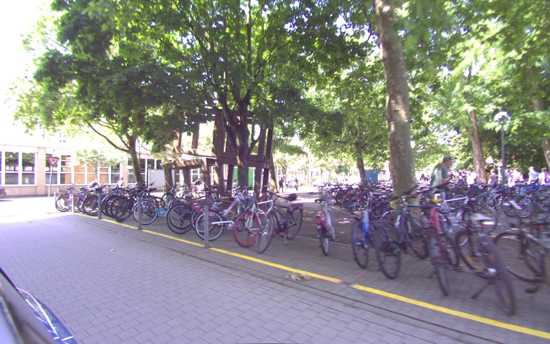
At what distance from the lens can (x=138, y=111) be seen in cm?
797

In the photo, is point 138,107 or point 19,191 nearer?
point 138,107

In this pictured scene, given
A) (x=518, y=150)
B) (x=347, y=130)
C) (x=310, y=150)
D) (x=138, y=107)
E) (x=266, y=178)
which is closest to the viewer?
(x=138, y=107)

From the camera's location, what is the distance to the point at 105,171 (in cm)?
3201

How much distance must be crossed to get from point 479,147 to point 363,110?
52.9 feet

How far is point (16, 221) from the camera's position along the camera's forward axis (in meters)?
10.00

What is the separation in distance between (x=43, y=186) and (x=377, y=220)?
31.1 m

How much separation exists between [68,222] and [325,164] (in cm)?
3601

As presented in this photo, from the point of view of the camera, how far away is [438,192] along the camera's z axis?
273 inches

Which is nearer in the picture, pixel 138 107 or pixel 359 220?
pixel 138 107

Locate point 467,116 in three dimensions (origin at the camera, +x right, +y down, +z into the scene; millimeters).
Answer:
(15097, -4091, 21977)

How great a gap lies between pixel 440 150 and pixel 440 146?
1.08 meters

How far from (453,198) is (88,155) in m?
29.9

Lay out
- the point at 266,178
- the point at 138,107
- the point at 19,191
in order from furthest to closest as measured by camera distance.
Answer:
the point at 19,191
the point at 266,178
the point at 138,107

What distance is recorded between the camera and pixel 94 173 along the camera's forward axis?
31099mm

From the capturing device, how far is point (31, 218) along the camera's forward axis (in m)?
10.8

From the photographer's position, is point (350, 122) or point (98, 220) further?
point (350, 122)

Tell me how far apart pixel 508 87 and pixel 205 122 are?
955 centimetres

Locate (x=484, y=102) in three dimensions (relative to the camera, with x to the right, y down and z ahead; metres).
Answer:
(17.40, -5.42, 23.23)

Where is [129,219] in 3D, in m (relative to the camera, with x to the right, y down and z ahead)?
(-4.66, 1.54, 9.43)

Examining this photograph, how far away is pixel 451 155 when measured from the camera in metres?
6.88

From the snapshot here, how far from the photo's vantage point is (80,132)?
18.8 meters

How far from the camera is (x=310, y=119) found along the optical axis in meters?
13.3
